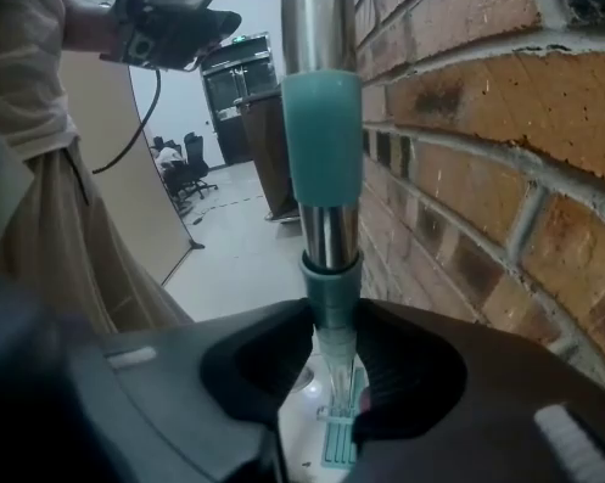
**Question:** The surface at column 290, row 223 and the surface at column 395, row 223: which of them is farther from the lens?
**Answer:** surface at column 290, row 223

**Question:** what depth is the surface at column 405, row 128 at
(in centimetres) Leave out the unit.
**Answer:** 14.6

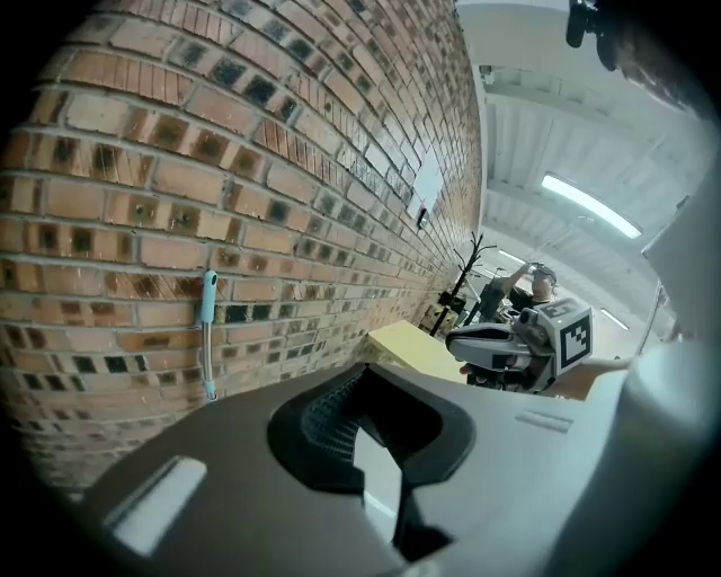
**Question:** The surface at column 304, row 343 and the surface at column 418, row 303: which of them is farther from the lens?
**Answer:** surface at column 418, row 303

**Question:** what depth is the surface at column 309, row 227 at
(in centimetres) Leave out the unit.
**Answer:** 37.8

